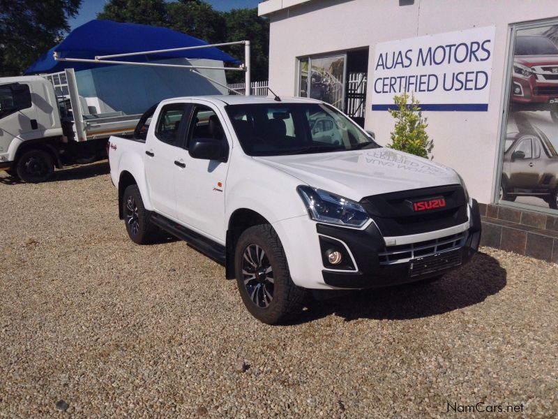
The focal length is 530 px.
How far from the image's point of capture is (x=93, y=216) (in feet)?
27.9

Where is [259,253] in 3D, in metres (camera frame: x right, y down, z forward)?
(-0.16, 0.34, 4.13)

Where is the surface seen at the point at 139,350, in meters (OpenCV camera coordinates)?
(-1.03, 1.05, 3.89)

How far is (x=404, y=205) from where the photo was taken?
147 inches

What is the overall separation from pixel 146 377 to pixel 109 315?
47.3 inches

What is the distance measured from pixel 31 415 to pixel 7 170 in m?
10.5

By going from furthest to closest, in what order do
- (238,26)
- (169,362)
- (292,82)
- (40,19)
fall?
(238,26) > (40,19) > (292,82) > (169,362)

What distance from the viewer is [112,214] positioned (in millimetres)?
8695

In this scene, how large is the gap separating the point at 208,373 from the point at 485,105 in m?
4.93

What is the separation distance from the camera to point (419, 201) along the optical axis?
3.79 metres

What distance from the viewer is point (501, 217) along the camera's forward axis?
21.4ft

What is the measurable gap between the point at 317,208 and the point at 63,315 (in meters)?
2.51

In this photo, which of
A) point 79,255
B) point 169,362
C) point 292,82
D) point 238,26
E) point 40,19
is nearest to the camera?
point 169,362

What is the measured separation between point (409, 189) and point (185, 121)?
255 centimetres

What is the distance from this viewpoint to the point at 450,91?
7.02 meters

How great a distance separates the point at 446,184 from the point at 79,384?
2991mm

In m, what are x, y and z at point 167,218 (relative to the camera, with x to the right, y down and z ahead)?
(-1.21, 0.10, 5.72)

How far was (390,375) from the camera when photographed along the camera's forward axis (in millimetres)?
3518

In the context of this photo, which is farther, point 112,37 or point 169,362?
point 112,37

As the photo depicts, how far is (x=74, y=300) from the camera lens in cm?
491

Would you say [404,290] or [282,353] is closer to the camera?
[282,353]

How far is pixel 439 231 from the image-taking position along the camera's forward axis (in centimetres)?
387

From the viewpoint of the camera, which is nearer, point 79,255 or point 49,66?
point 79,255
